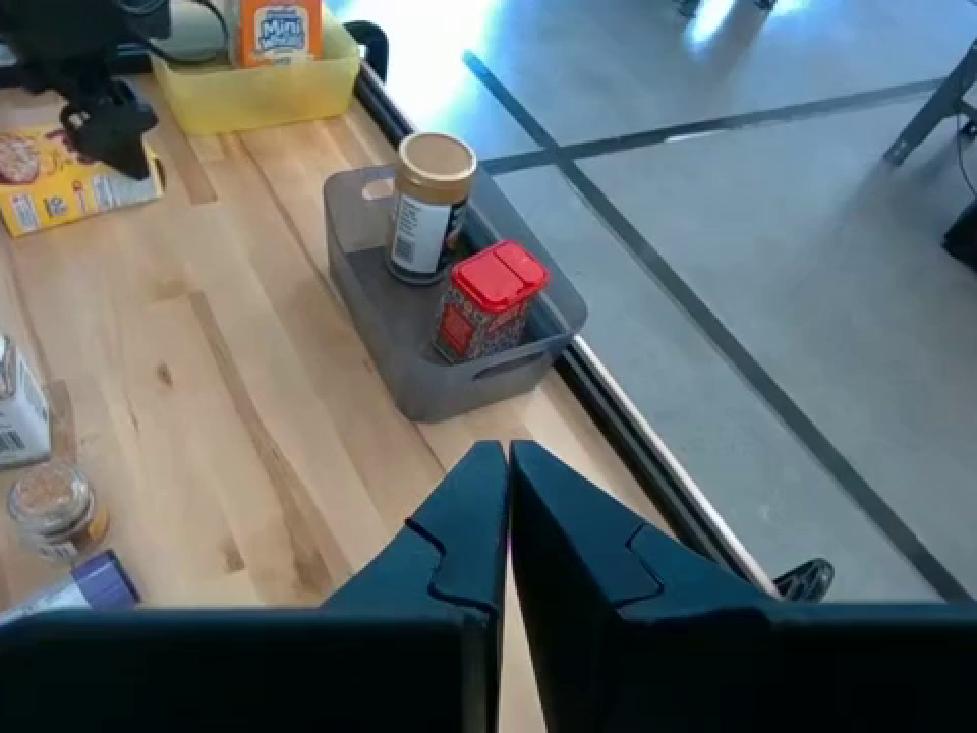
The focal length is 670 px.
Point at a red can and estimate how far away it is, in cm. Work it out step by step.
Pixel: (497, 277)
Edge pixels: (450, 286), (525, 322)
Size in pixels = sqrt((525 - 450)^2 + (322 - 286)^2) = 83 px
True size: about 6.1 cm
Depth = focal length * true size / size in pixels = 670 * 6.1 / 83 = 49.2 cm
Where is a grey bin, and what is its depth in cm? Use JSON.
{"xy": [440, 387], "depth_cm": 44.4}
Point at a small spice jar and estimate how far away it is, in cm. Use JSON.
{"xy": [55, 510], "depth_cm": 34.4}
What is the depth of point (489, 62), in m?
2.534
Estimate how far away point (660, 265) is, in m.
2.003
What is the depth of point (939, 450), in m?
1.777
